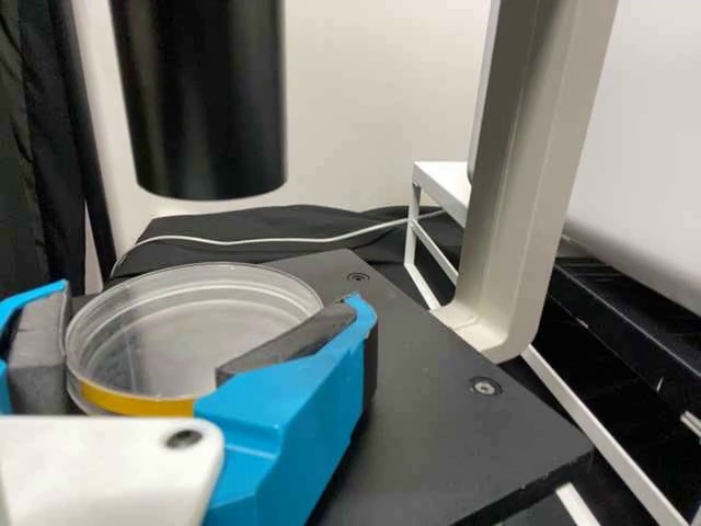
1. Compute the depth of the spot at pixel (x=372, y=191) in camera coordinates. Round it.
86 cm
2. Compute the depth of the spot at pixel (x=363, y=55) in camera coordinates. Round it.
76 cm
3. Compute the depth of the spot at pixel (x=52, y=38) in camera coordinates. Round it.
64 cm
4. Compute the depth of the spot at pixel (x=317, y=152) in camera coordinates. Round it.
81 cm
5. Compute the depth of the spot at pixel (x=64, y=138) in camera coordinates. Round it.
68 cm
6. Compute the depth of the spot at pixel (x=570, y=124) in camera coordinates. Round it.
19 cm
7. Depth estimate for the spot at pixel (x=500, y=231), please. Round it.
22 cm
